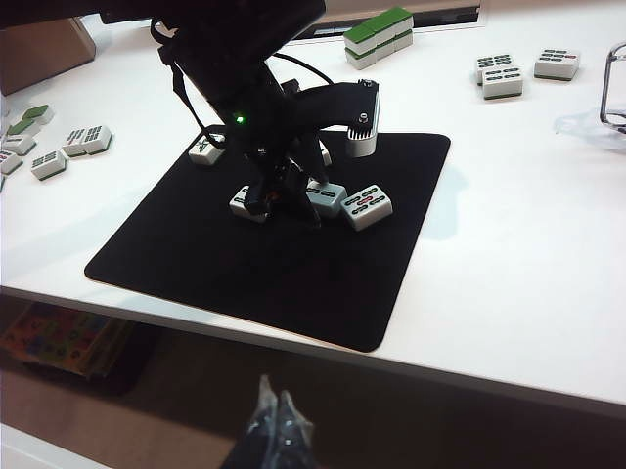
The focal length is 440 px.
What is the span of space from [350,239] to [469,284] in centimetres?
12.4

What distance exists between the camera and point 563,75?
1.765 feet

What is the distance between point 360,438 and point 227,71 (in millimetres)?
1014

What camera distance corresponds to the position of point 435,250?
0.421 meters

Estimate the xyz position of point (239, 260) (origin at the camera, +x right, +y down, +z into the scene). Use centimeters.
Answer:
(-8.4, 2.9, 47.2)

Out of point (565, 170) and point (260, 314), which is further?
point (565, 170)

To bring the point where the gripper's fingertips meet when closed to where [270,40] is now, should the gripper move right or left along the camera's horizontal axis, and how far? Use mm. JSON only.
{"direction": "left", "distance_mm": 26}

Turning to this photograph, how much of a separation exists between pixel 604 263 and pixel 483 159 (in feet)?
0.546

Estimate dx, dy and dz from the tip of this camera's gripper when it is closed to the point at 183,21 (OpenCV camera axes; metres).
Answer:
(-0.083, -0.182, 0.209)

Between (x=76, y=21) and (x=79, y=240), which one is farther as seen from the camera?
(x=76, y=21)

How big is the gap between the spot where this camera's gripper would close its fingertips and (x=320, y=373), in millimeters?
1206

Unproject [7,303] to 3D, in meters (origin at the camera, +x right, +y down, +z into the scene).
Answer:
(-1.093, 0.247, 1.565)

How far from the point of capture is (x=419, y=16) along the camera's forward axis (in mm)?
751

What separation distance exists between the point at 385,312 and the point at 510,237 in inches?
5.35

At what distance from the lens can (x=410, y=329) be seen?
373mm

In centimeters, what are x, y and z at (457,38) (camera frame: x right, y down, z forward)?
(20.8, -29.2, 67.0)

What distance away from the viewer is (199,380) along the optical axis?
131.8 cm

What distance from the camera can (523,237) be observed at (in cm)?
40.6

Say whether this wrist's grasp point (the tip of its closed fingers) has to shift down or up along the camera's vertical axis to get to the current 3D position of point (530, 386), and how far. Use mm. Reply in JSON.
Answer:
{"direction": "down", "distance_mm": 73}

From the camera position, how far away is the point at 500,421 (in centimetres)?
106.0

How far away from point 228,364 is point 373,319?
104.7 cm

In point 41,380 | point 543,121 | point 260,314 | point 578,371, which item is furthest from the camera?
point 41,380

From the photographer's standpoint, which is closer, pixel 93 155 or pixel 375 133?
pixel 375 133

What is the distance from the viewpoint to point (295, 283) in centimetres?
43.1

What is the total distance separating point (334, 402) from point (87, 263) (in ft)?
2.738

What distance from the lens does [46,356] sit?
121.1 cm

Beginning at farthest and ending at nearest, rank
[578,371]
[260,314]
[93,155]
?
[93,155], [260,314], [578,371]
